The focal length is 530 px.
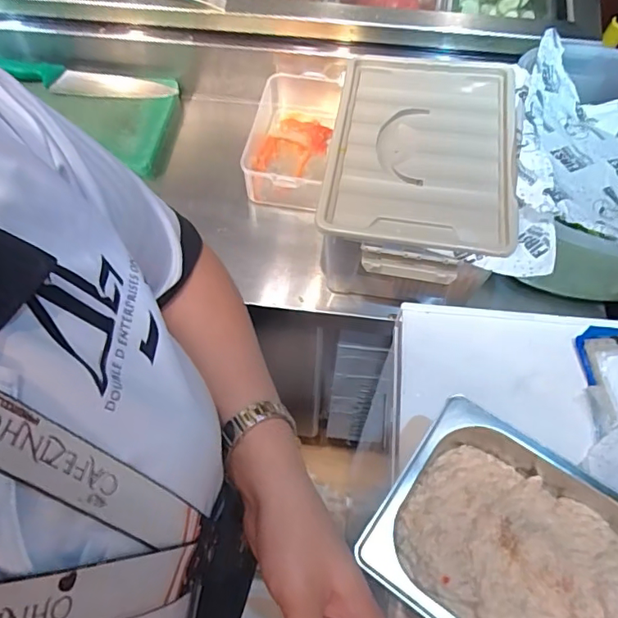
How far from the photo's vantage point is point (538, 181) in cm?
59.0

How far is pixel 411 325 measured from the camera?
2.081 ft

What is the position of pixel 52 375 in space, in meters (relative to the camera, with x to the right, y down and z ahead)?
(-0.104, 0.027, 0.215)

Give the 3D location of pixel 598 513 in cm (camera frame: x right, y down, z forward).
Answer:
(25.3, 17.9, 46.3)

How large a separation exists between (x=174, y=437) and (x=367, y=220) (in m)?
0.39

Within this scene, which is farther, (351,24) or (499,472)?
(351,24)

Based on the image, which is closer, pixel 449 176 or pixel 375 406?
pixel 449 176

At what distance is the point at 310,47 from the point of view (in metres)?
0.80

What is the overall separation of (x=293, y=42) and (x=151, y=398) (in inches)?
27.78

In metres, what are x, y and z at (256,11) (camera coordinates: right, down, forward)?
(-0.077, -0.433, 0.771)

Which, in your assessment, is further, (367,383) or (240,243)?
(367,383)

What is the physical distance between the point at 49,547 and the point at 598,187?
0.67 m

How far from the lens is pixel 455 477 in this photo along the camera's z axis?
47.2cm

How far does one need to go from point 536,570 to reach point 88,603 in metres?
0.36

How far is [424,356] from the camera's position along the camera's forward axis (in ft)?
2.02

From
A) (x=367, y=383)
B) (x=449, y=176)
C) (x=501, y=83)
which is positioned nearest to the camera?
(x=449, y=176)

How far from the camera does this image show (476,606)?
42.3 centimetres

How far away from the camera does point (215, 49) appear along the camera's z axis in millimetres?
825

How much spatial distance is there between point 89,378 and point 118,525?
0.212 feet

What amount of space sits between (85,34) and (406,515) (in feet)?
2.75

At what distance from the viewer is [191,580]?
273mm

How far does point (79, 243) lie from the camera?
0.829 ft

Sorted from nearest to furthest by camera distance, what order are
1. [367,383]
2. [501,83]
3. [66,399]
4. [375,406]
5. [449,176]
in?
1. [66,399]
2. [449,176]
3. [501,83]
4. [367,383]
5. [375,406]
